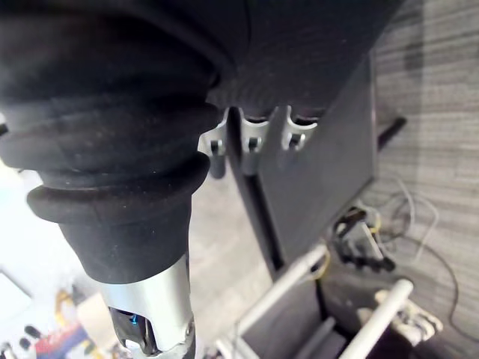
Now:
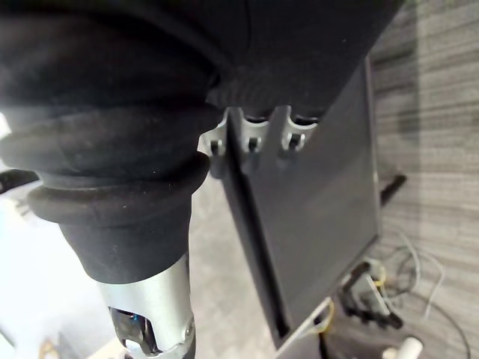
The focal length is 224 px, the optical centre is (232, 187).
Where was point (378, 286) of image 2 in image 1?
[373, 233]
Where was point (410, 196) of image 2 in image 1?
[409, 139]
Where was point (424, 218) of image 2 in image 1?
[422, 161]
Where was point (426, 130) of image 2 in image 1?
[430, 65]
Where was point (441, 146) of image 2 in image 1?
[444, 82]
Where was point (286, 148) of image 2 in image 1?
on the gripper
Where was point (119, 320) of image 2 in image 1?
on the gripper
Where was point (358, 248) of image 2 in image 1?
[353, 189]
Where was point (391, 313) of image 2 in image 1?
[385, 257]
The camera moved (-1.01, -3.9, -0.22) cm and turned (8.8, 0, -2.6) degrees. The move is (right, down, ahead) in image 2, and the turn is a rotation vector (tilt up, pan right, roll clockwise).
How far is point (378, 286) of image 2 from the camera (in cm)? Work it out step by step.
Same point in image 1: (373, 233)
Lens distortion: small
Without the rotation = (373, 233) rotated by (-8.8, 0, 2.6) degrees = (377, 277)
Shift in y = 277 - 286 = -9 px, too small to triangulate
Estimated depth ≈ 84.1 cm
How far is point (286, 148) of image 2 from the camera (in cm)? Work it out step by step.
Same point in image 1: it moves with the camera, so can't triangulate
Estimated depth ≈ 14.0 cm
